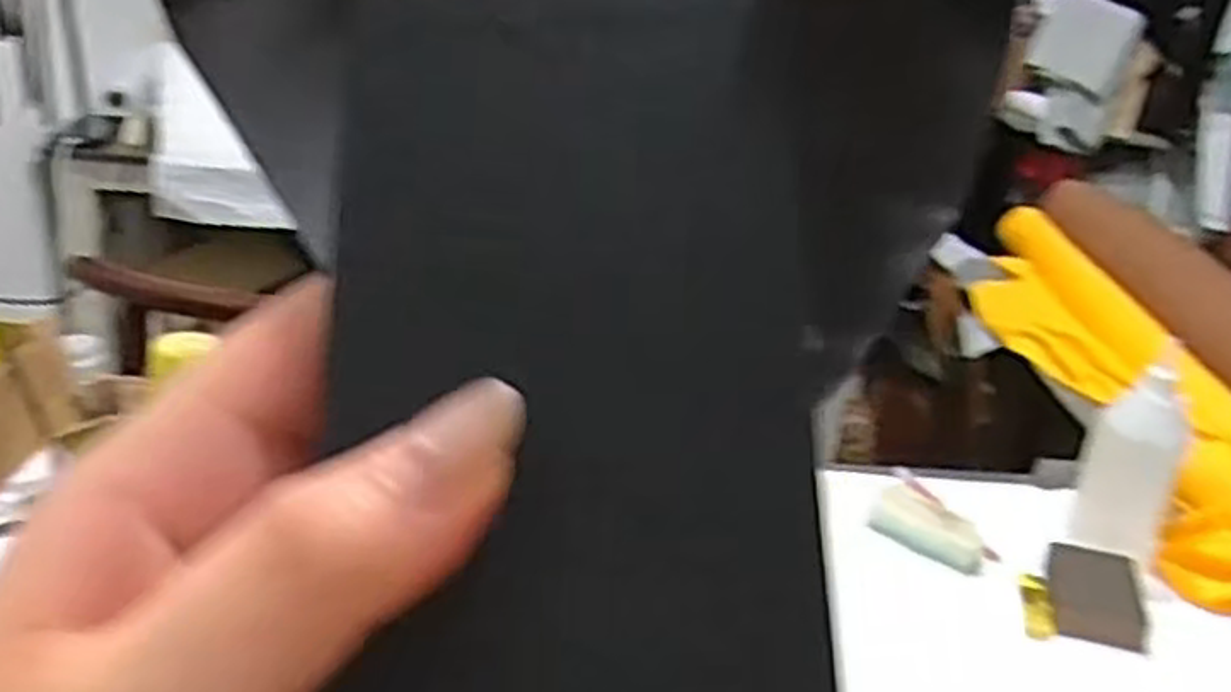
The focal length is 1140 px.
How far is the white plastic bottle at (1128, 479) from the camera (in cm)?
95.5
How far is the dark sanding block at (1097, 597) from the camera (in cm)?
90.3
